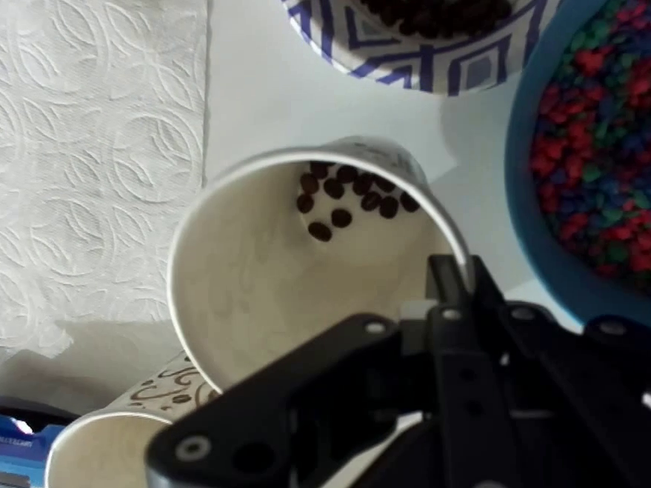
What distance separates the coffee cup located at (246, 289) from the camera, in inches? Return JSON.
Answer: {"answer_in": 8}
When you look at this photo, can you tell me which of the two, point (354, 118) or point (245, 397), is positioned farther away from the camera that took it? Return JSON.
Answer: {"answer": "point (354, 118)"}
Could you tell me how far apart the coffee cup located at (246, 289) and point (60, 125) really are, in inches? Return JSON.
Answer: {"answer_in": 7}
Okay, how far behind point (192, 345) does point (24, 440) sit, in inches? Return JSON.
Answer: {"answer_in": 7}
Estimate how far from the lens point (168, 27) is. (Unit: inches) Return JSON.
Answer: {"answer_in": 11}
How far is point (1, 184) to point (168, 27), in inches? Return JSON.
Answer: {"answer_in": 5}
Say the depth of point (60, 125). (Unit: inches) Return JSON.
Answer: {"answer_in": 12}
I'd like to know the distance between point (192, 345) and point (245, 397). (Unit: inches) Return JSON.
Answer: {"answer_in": 3}
